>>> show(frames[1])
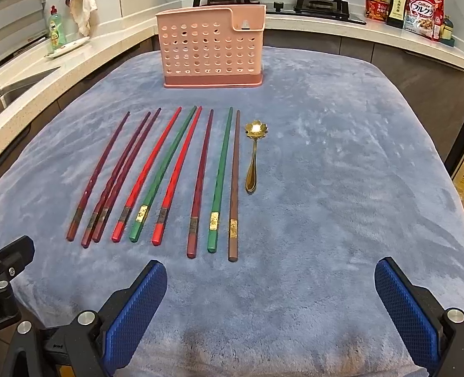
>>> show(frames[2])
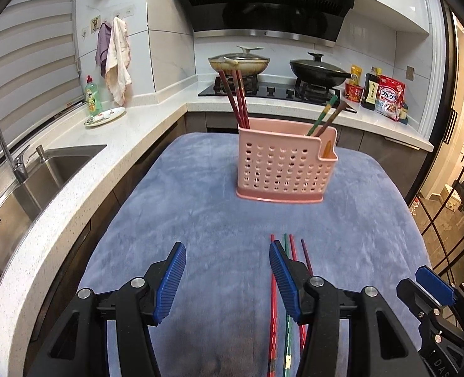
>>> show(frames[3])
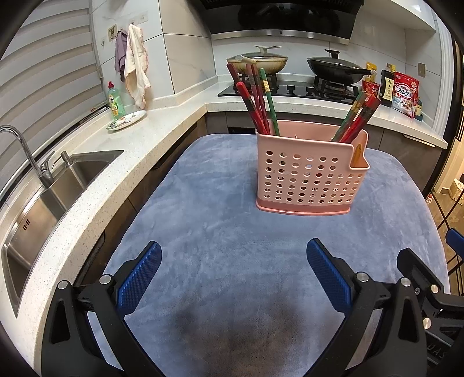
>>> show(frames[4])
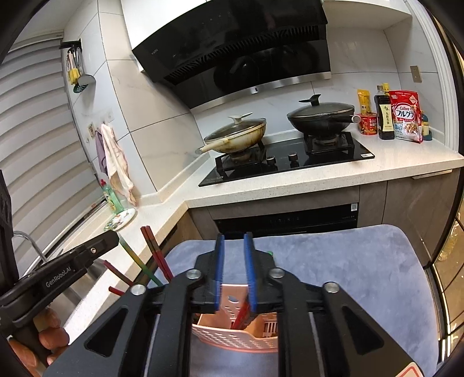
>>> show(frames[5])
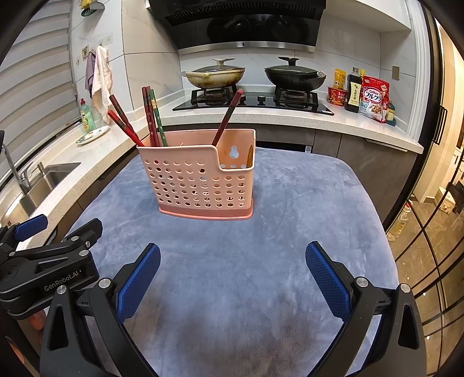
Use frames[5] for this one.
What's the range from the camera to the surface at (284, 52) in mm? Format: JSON {"answer_mm": 857}
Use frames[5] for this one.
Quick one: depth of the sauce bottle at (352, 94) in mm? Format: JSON {"answer_mm": 706}
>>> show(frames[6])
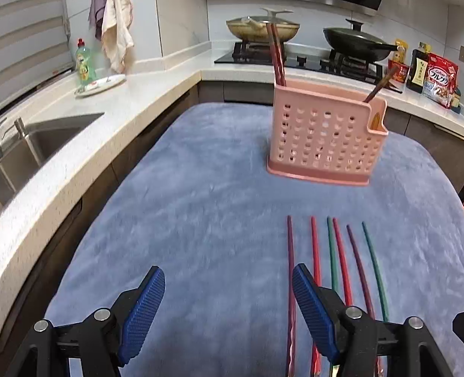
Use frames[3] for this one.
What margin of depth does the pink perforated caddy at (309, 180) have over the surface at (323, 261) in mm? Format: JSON {"answer_mm": 169}
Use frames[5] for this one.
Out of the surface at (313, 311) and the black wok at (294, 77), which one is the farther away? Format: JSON {"answer": "black wok at (294, 77)"}
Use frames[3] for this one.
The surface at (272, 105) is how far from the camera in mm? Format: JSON {"answer_mm": 247}
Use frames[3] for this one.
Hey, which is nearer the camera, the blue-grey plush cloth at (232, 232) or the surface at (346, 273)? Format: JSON {"answer": "surface at (346, 273)"}
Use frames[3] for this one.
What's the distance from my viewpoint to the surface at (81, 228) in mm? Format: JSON {"answer_mm": 240}
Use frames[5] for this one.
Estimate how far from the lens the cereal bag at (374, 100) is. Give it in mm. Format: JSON {"answer_mm": 660}
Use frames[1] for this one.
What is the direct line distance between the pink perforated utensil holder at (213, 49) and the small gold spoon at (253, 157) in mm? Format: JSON {"answer_mm": 227}
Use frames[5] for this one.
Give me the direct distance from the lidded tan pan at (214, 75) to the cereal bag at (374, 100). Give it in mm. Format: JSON {"answer_mm": 873}
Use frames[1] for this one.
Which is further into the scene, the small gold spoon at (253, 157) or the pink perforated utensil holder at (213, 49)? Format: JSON {"answer": "pink perforated utensil holder"}
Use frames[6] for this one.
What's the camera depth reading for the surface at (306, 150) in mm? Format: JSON {"answer_mm": 334}
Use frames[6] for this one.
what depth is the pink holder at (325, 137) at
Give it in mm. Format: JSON {"answer_mm": 311}
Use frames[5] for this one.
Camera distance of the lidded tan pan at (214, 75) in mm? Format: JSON {"answer_mm": 720}
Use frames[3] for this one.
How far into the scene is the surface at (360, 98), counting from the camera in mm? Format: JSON {"answer_mm": 189}
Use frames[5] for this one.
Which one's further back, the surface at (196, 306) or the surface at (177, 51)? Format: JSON {"answer": "surface at (177, 51)"}
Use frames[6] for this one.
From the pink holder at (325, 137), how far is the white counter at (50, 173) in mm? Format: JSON {"answer_mm": 443}
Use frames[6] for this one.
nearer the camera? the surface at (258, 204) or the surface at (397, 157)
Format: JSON {"answer": "surface at (258, 204)"}
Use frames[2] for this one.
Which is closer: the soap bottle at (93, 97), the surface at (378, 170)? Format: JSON {"answer": "surface at (378, 170)"}
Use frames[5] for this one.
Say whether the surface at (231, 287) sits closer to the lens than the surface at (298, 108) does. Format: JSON {"answer": true}
